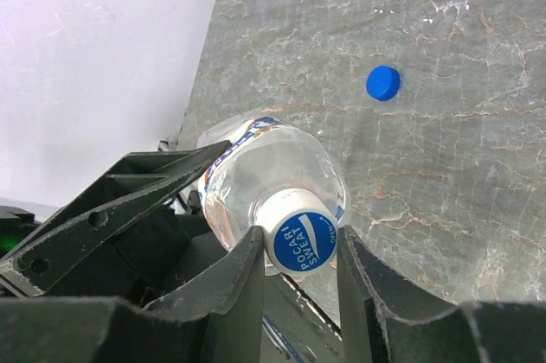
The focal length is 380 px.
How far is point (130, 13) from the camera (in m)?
0.640
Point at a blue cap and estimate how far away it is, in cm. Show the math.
Location: (382, 79)
Endpoints: (375, 97), (390, 67)
Apparent size = √((390 − 375)² + (97 − 67)²) = 34 px
True size ≈ 2.8 cm
Depth = focal length × true size ÷ apparent size = 380 × 2.8 ÷ 34 = 31.3 cm
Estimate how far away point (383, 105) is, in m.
0.342
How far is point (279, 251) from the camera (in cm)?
13.8
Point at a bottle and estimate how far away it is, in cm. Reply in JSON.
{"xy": [271, 185], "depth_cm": 16.3}
